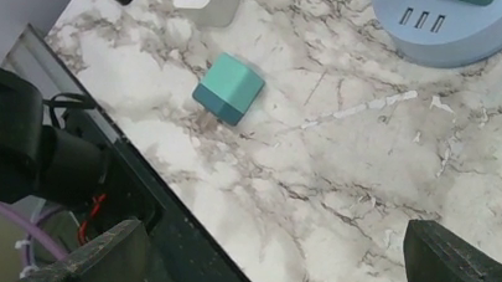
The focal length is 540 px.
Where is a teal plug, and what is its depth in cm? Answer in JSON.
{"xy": [226, 92], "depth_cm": 41.8}
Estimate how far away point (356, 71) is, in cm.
39.2
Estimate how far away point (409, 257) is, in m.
0.146
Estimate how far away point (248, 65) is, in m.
0.452
